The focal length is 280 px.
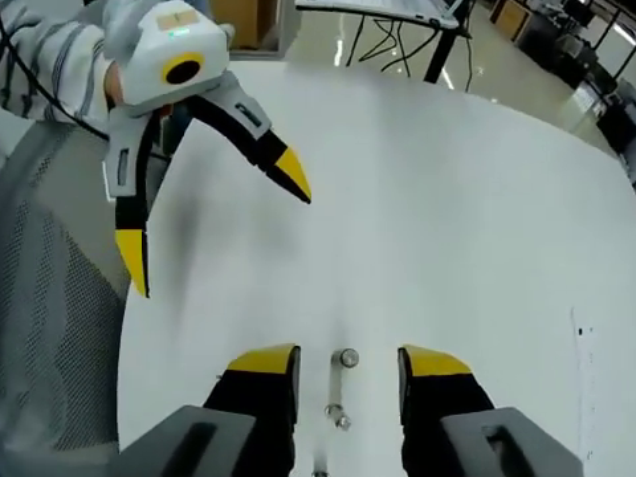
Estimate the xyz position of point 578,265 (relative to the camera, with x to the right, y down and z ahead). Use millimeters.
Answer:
(417, 51, 307)

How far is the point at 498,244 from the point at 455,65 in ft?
8.483

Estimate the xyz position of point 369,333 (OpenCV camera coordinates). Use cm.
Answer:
(4.8, 9.2, 25.6)

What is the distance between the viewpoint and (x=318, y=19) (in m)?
2.258

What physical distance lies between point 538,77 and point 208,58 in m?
4.207

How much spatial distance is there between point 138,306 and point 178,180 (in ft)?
0.526

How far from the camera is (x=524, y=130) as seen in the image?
1.456 ft

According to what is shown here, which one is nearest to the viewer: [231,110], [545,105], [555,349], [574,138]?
[231,110]

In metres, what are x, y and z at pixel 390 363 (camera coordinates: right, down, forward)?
(0.067, 0.121, 0.244)

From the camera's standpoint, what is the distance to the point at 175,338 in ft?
0.781

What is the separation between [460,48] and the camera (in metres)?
2.289

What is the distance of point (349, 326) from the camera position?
0.258 m

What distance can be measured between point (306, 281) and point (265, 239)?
0.063 meters

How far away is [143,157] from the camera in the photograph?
165 millimetres

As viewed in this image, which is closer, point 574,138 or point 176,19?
point 176,19

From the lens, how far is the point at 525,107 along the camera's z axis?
187.2cm

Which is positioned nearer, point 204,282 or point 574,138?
point 204,282

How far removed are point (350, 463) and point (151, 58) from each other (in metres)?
0.337

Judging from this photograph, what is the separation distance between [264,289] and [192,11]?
24.1 cm

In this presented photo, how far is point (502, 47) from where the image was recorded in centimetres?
264.6

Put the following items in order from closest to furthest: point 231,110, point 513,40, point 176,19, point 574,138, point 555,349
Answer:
1. point 176,19
2. point 231,110
3. point 555,349
4. point 574,138
5. point 513,40

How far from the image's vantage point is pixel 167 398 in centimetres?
21.0
